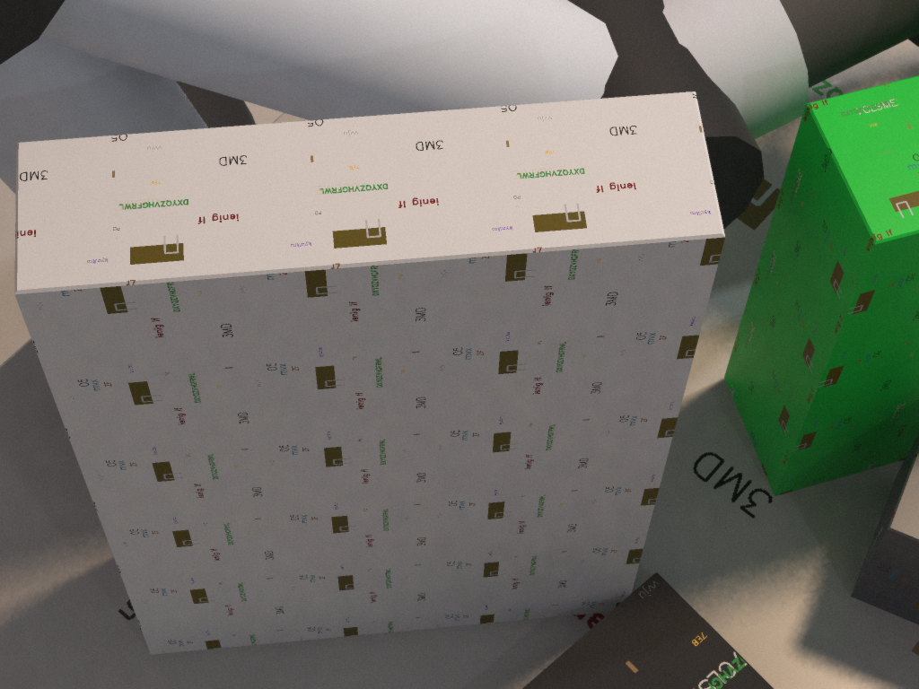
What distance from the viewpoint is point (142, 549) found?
666mm

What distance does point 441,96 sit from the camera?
24.62 inches

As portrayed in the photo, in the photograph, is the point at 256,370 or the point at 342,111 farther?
the point at 342,111

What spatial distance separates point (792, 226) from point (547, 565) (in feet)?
0.52

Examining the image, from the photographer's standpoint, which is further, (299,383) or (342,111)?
(342,111)

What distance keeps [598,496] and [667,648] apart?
106 mm

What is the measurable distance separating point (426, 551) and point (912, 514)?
0.615ft

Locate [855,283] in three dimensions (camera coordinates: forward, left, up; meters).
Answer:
(0.646, -0.137, 0.021)

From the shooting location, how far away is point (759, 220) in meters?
0.87

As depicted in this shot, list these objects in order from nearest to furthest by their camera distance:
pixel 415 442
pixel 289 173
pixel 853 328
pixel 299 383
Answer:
1. pixel 289 173
2. pixel 299 383
3. pixel 415 442
4. pixel 853 328

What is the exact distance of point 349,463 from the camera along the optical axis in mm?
622

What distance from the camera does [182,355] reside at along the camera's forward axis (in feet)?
1.79

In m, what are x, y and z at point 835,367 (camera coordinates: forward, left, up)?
(0.699, -0.141, -0.009)

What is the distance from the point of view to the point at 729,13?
0.69 m

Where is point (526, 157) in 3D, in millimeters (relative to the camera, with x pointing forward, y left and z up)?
(531, -19, 53)

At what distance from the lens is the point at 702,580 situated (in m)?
0.78

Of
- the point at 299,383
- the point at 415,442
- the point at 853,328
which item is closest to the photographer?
the point at 299,383

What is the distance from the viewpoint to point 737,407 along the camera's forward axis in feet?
2.68

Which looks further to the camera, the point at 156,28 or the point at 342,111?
the point at 342,111

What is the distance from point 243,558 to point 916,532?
255 mm

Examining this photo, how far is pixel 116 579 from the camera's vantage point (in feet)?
2.54

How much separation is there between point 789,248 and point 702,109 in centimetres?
7.0

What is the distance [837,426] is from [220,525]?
0.26m
